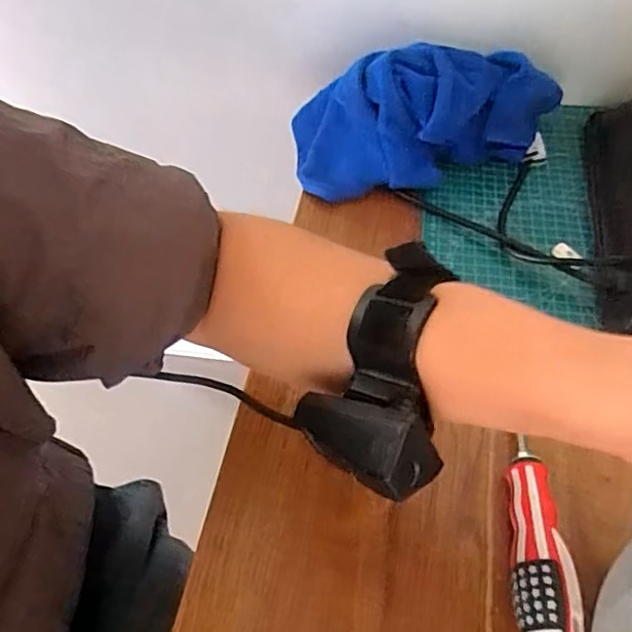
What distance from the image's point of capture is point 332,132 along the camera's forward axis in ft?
1.823

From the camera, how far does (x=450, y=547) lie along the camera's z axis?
0.376m

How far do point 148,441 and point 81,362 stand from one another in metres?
0.451

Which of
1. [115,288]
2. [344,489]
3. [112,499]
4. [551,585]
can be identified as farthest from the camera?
[112,499]

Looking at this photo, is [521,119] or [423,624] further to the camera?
[521,119]

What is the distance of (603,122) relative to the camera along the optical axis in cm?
57.6

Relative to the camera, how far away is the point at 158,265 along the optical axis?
0.988 ft

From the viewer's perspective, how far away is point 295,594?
13.96 inches

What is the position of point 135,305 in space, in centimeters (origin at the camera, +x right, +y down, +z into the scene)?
(-8.9, -0.5, 30.2)

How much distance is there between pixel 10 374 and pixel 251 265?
0.128 m

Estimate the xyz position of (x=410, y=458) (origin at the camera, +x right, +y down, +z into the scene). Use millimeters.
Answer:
(38, 58, 248)

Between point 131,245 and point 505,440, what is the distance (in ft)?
0.900

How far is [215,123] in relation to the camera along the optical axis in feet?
2.611

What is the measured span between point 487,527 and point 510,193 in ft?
1.022

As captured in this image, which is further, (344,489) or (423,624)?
(344,489)

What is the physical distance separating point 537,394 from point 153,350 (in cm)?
19.0

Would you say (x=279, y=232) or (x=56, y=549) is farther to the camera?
(x=56, y=549)

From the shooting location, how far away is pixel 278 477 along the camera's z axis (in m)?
0.388

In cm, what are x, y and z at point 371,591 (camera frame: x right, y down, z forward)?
(3.3, 16.1, 35.7)

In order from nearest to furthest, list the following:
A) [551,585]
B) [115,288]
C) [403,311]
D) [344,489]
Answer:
[403,311] < [115,288] < [551,585] < [344,489]

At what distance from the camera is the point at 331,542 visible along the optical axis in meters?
0.370

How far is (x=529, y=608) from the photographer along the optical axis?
12.87 inches

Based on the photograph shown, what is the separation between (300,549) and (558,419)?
0.201 meters
